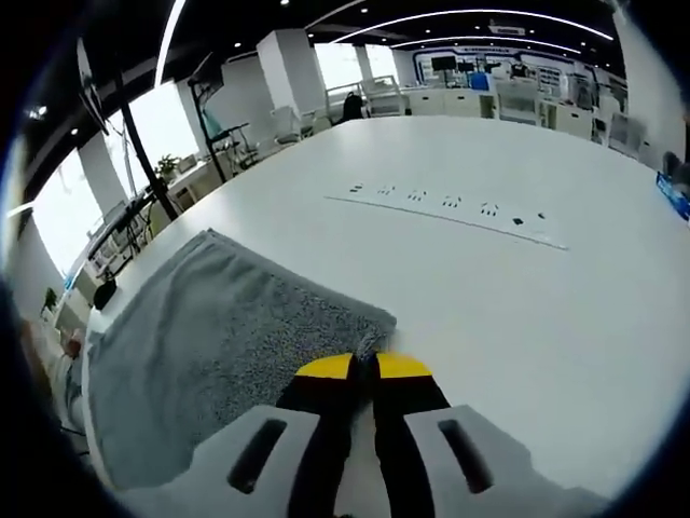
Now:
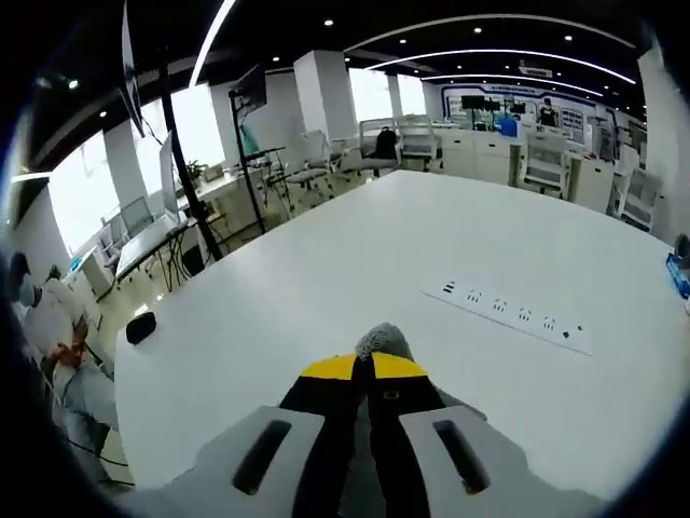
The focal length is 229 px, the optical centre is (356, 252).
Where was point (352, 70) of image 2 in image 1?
[317, 46]
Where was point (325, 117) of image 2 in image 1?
[291, 92]
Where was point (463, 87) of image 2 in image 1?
[434, 52]
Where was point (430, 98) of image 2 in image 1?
[402, 65]
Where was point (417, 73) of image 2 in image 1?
[386, 42]
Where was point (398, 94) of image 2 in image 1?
[368, 64]
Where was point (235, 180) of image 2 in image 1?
[205, 164]
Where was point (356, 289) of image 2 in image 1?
[263, 209]
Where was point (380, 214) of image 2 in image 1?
[313, 152]
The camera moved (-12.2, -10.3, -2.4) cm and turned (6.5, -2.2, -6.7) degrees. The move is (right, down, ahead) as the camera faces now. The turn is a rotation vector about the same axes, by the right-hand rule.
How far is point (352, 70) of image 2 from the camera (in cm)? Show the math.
Same point in image 1: (317, 46)
Lens distortion: too large to triangulate
Depth by eye ~ 416.6 cm
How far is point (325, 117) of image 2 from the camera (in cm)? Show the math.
Same point in image 1: (291, 92)
Lens distortion: too large to triangulate
Depth by eye ~ 364.9 cm
